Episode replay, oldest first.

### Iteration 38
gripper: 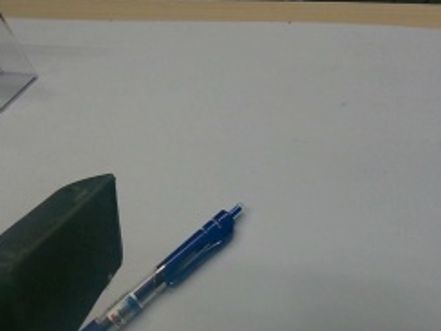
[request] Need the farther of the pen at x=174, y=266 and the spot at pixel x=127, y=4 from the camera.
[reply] spot at pixel x=127, y=4
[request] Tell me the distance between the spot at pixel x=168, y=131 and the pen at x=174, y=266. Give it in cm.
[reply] 12.0

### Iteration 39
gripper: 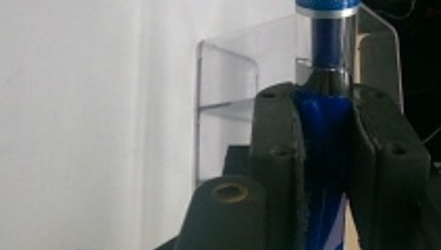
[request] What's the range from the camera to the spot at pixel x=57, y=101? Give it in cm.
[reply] 20.2
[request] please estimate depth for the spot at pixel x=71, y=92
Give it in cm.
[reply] 20.7
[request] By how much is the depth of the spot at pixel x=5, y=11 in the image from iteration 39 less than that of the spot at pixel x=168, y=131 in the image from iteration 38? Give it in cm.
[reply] 10.9
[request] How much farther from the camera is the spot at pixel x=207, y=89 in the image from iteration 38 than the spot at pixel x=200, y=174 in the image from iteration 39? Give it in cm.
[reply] 6.8
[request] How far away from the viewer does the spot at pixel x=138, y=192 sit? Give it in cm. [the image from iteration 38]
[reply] 26.0
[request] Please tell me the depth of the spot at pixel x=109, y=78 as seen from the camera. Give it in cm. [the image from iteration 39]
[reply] 22.2
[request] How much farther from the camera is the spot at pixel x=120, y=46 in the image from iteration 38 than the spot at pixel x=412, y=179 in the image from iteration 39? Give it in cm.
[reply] 32.8
